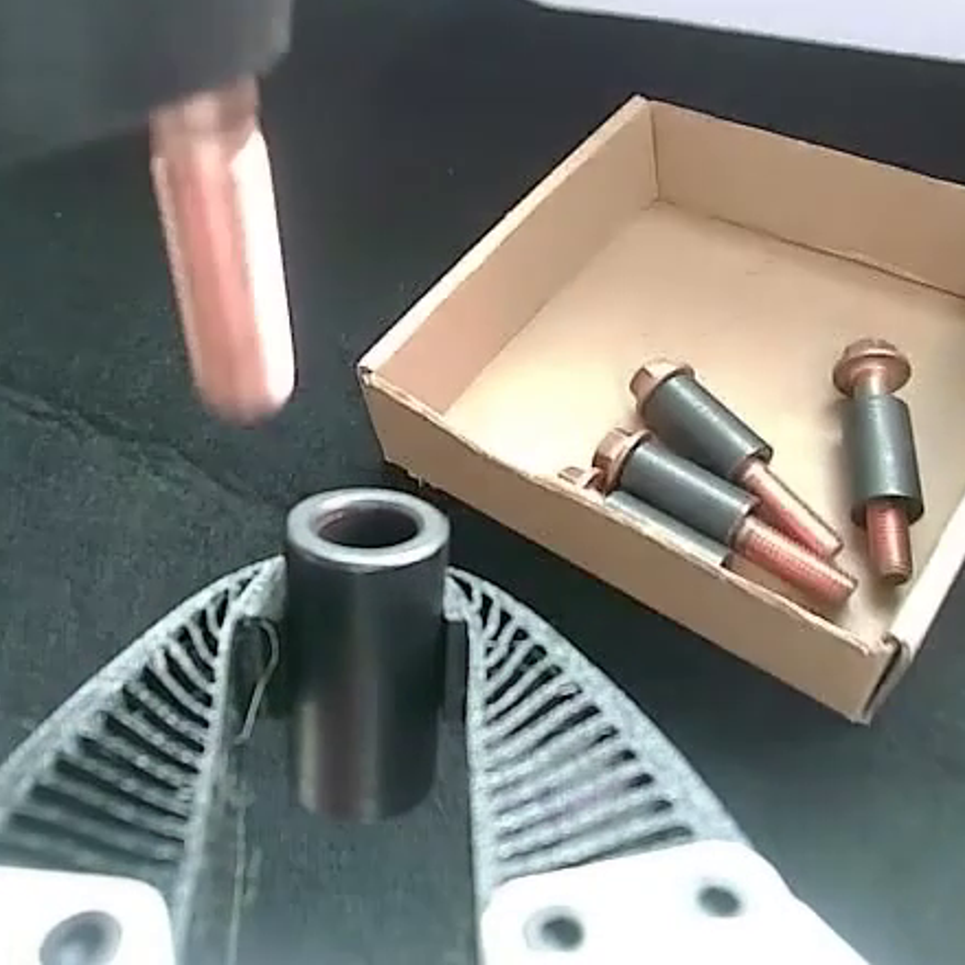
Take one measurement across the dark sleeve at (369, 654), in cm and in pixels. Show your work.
Physical size: about 2.0 cm
Edge pixels: (281, 651), (443, 657)
Size in pixels = sqrt((443 - 281)^2 + (657 - 651)^2) = 162 px
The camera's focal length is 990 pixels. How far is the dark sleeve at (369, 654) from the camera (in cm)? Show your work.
Distance from the camera = focal length * physical size / size in pixels = 990 * 2.0 / 162 = 12.2 cm
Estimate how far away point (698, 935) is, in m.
0.074
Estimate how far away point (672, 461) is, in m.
0.270
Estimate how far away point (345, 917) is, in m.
0.237
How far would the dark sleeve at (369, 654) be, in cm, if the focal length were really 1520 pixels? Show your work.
Distance from the camera = focal length * physical size / size in pixels = 1520 * 2.0 / 162 = 18.8 cm
